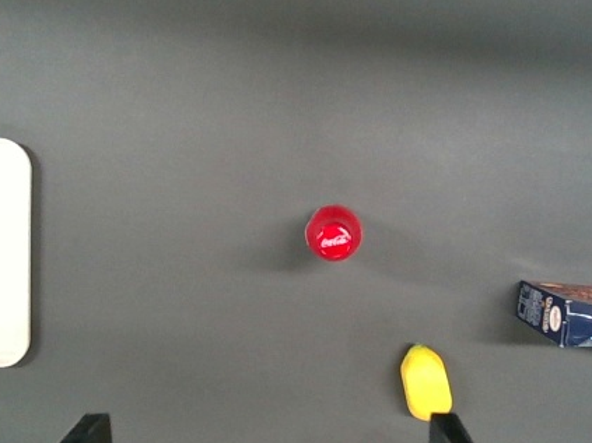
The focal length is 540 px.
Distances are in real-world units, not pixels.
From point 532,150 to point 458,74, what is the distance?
4.58 inches

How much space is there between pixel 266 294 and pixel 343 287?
8.7 centimetres

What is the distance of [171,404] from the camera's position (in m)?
0.62

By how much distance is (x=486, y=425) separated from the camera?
0.60 meters

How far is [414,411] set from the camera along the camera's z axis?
570mm

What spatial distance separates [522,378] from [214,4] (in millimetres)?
540

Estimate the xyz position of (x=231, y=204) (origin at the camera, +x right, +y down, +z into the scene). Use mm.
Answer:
(-72, -18, 605)

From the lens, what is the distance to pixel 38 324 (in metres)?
0.62

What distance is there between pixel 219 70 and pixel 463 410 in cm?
47.0

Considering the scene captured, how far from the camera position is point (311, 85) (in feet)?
1.95

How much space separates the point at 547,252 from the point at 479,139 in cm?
14.8

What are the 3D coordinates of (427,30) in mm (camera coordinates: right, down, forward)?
(143, -208, 589)

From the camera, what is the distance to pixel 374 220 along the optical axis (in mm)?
597

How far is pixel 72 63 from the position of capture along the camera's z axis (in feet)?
1.99

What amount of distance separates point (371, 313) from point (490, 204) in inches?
7.03

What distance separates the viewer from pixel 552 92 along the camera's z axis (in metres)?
0.59

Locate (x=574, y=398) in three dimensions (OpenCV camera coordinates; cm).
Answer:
(31.6, 20.2, 59.9)

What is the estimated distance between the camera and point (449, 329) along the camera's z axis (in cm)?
60.0
